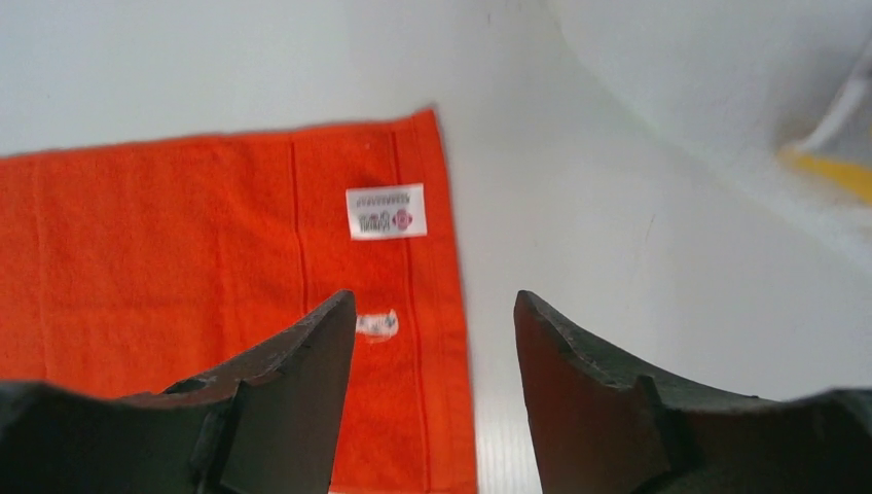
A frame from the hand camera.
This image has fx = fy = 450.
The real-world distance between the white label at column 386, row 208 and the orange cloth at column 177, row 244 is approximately 16 cm.
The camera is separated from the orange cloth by 32 cm.
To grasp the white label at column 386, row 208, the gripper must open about 3 cm.
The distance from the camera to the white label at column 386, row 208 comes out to 28 cm.
